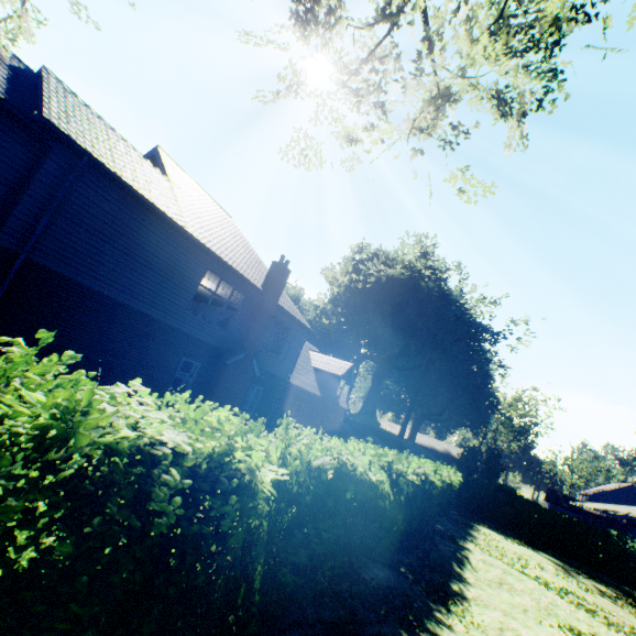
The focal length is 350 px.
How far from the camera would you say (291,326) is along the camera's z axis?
20.6m

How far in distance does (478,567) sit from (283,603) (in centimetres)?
966

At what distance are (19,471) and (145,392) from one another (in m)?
1.31

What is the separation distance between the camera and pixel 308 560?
202 inches

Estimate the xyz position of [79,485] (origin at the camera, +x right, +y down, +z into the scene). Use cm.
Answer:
(-160, 114, 233)

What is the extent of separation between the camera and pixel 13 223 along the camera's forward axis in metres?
9.33

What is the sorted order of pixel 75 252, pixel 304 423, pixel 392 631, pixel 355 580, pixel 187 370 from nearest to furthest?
pixel 392 631
pixel 355 580
pixel 75 252
pixel 187 370
pixel 304 423

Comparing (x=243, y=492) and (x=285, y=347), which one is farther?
(x=285, y=347)

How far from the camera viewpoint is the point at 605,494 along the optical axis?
60.1 meters

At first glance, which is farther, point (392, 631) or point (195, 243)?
point (195, 243)

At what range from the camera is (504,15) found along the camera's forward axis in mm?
4420

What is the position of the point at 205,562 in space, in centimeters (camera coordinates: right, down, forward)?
(-122, 267, 372)

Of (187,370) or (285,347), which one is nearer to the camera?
(187,370)

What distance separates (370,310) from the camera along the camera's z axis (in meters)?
56.6

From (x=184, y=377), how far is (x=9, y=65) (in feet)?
36.6

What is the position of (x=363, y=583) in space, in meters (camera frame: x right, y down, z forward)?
(0.90, 5.23, 6.73)

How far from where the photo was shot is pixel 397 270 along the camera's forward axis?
46.7 meters

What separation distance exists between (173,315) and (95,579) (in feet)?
39.4

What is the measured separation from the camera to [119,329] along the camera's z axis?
12.2 meters

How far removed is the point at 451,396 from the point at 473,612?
5552 cm

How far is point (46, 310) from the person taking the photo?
33.8 feet

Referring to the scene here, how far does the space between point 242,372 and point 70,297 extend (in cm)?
807

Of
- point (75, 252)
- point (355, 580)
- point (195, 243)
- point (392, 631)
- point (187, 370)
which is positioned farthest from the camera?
point (187, 370)
